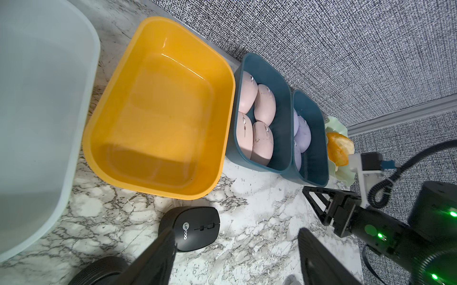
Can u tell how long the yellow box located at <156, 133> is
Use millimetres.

238

